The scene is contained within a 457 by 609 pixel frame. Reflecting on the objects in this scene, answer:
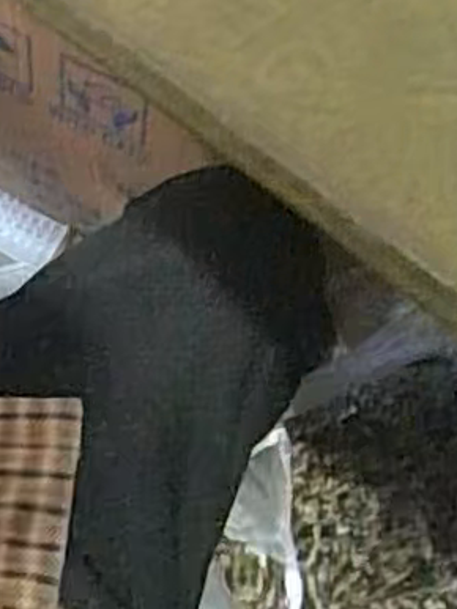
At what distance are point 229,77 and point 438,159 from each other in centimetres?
6.0

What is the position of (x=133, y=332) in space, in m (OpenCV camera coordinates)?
(-0.041, 0.011, 0.439)

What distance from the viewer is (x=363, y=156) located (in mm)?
256

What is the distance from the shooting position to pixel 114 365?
0.43 meters

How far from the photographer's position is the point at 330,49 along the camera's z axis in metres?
0.27

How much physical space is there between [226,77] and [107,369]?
194 millimetres

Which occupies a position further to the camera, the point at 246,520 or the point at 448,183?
the point at 246,520

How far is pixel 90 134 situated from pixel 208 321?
0.48 meters

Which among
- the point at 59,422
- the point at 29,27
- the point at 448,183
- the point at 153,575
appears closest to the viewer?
the point at 448,183

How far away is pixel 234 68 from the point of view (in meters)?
0.27

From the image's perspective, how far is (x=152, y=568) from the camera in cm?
43.1

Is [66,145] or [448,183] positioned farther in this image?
[66,145]

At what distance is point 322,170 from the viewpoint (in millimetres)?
254

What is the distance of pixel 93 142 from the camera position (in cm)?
88.9

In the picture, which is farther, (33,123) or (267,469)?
(33,123)

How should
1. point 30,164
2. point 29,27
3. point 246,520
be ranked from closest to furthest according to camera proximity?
point 246,520, point 29,27, point 30,164

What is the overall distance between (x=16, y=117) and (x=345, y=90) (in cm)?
67.7

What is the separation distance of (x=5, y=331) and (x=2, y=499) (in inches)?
4.02

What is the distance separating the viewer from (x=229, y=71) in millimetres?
266

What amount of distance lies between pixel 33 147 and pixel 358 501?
43.4cm

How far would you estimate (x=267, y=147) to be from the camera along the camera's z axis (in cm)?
25.7

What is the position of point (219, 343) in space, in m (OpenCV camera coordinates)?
(-0.004, 0.016, 0.439)

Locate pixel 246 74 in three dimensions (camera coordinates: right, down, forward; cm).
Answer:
(0.5, -6.2, 26.6)
